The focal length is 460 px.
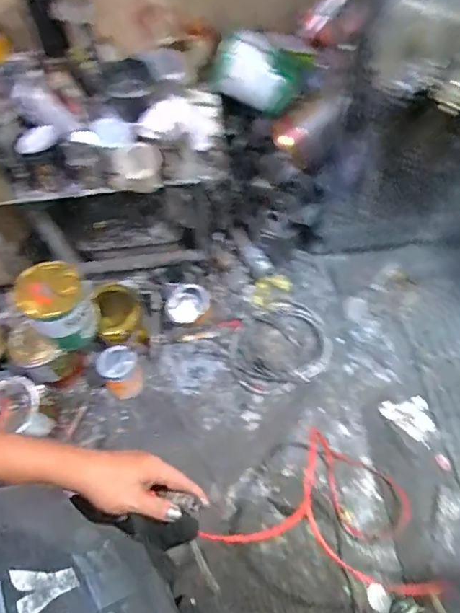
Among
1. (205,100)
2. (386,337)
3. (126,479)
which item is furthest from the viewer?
(386,337)

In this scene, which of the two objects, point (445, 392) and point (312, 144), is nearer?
point (312, 144)

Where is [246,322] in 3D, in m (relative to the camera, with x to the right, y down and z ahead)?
(0.058, 0.056, 1.570)

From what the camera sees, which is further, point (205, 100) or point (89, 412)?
point (89, 412)

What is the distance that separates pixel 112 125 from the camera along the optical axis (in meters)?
1.109

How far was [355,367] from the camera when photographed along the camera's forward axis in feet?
4.992

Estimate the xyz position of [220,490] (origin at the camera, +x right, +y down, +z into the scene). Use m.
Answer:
(-0.029, 0.539, 1.342)

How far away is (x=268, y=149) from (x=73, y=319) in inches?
30.29

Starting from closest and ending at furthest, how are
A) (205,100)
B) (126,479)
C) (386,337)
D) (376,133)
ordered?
1. (126,479)
2. (376,133)
3. (205,100)
4. (386,337)

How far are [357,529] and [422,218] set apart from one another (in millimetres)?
1006

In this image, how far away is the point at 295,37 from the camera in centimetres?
136.7

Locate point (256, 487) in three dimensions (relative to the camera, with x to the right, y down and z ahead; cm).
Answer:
(7.7, 52.7, 133.8)

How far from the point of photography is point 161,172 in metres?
1.105

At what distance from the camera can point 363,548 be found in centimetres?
126.8

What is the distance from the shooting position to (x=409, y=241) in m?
1.696

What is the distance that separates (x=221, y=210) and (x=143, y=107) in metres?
0.500

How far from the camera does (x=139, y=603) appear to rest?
0.338 meters

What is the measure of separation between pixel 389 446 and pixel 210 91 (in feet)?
3.692

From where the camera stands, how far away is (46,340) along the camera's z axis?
132.3 cm

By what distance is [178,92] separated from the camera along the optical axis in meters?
1.172

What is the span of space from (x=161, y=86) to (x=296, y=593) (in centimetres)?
135.2

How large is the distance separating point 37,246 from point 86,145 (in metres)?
0.515

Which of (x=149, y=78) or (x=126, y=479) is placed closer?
(x=126, y=479)
